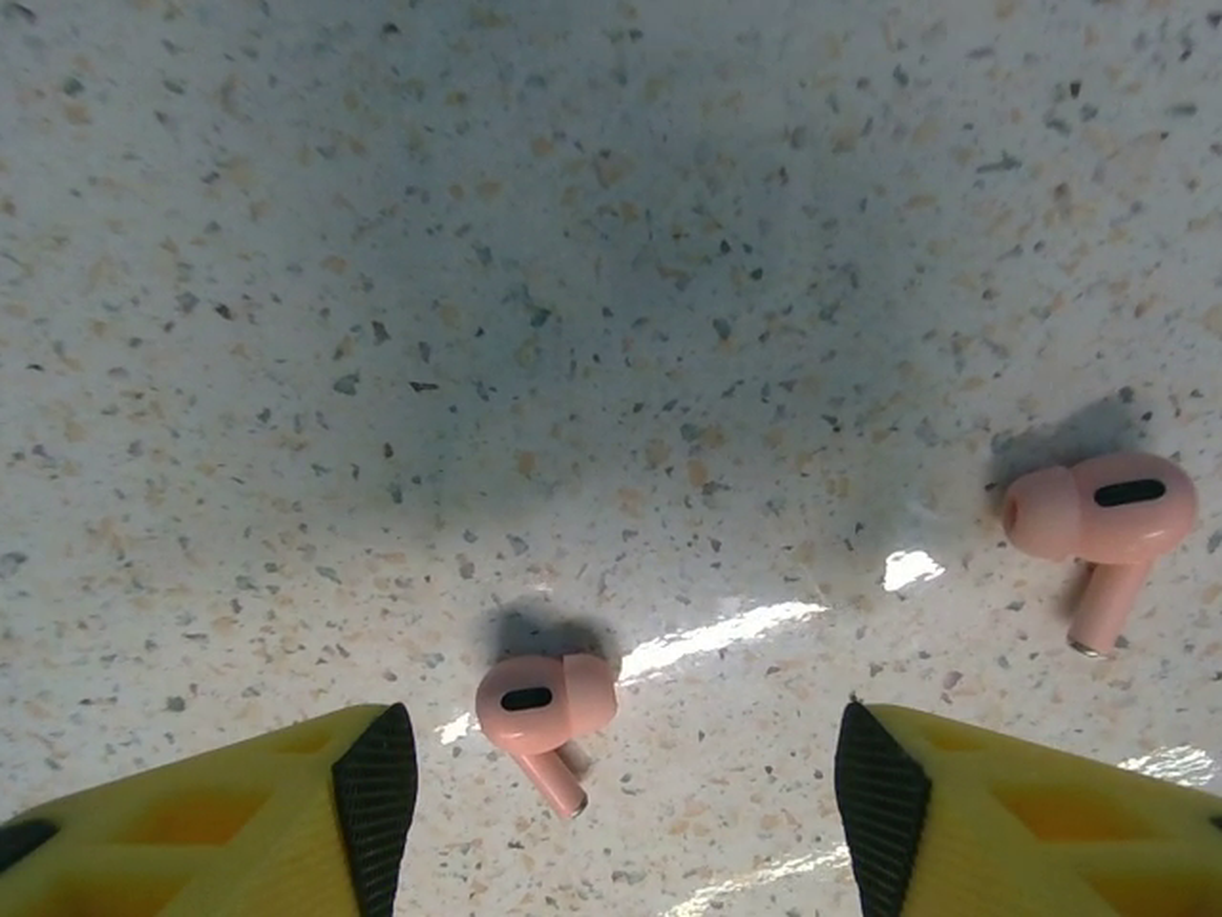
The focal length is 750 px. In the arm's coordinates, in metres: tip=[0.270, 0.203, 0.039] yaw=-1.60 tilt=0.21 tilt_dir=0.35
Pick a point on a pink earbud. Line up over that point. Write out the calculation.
Pink earbud: pixel (1117, 511)
Going straight down, the gripper lands at: (638, 629)
Gap right in the picture ≈ 0.064 m
Gap up in the picture ≈ 0.025 m
Picture right, in the arm's axes = (cos(yaw), sin(yaw)) = (cos(-1.60), sin(-1.60)) = (-0.029, -1.000)
Picture up, in the arm's axes = (-sin(yaw), cos(yaw)) = (1.000, -0.029)
Move = gap right · picture right + gap up · picture up = 0.064 · (-0.029, -1.000) + 0.025 · (1.000, -0.029) = (0.023, -0.065) m
New position = tip + move = (0.270, 0.203) + (0.023, -0.065) = (0.293, 0.138) m
Distance to move = √(0.023² + (-0.065)²) = 0.069 m
Lined up before moving (within 0.02 m)? 0.069 ≥ 0.02, so no
